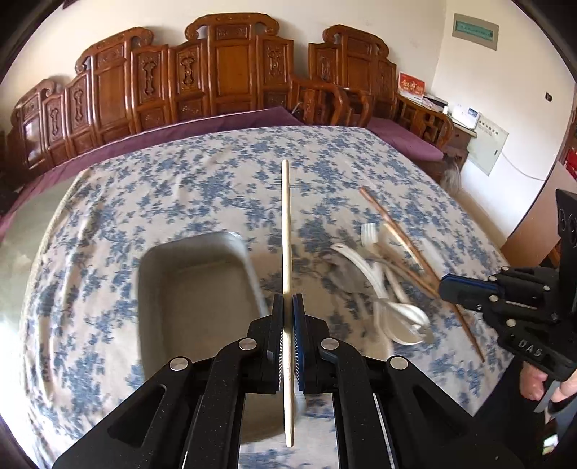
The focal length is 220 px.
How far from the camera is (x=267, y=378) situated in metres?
0.067

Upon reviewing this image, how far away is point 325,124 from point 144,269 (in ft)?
2.932

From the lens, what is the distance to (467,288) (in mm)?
126

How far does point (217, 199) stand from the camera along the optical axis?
1.178ft

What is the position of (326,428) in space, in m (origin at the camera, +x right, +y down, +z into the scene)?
(0.037, 0.178, 0.160)

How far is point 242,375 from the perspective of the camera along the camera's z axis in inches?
2.68

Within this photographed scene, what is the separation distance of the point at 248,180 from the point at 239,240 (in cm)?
20.7

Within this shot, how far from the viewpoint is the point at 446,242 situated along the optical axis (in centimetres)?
34.7

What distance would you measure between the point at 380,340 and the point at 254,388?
0.209 metres

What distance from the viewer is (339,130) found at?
66.0cm

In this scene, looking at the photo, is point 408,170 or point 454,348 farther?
point 408,170

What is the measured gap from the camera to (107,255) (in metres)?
0.264

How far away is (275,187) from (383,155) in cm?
37.8

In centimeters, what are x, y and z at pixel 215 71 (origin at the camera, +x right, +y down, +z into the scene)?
(-39.3, -94.2, 87.7)

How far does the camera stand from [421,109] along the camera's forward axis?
3.474ft

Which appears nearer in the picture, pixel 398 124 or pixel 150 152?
pixel 150 152

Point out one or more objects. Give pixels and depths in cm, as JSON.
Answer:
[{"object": "floral-clothed table", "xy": [180, 187], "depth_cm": 37.7}]

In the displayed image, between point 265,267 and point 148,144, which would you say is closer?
point 265,267
